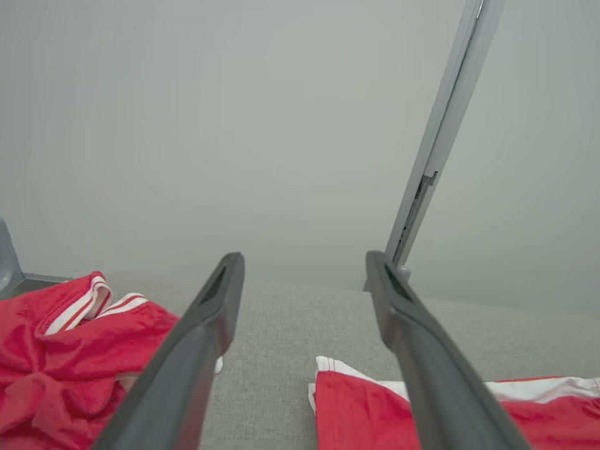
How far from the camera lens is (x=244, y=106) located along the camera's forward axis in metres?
0.63

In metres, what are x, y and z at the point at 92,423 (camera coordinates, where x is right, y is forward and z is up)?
(-0.148, 0.211, -0.141)

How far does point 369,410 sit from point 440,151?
590mm

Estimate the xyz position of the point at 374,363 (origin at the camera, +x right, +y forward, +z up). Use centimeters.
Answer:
(8.4, 33.3, -15.6)

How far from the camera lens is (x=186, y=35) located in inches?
22.65

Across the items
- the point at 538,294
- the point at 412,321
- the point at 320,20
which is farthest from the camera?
the point at 538,294

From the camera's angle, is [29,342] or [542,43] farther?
[542,43]

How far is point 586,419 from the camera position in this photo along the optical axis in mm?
252

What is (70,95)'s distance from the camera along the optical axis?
61.5 cm

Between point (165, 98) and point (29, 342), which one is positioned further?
point (165, 98)

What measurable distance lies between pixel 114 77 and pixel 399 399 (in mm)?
711

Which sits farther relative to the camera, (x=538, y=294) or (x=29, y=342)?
(x=538, y=294)

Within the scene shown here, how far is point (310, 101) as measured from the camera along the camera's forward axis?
0.63m

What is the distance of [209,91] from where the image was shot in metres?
0.62

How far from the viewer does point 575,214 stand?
73.4 centimetres

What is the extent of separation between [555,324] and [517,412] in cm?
31.2

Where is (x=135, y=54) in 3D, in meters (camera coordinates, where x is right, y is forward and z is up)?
(-0.304, 0.586, 0.318)

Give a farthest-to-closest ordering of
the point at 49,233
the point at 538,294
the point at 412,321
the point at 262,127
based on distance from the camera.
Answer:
the point at 538,294
the point at 49,233
the point at 262,127
the point at 412,321

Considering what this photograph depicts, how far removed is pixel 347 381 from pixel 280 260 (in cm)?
53.2

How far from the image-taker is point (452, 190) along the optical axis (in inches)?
28.06

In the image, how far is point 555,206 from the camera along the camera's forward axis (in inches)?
28.63

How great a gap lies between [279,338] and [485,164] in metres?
0.62

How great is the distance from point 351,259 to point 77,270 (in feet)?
2.31
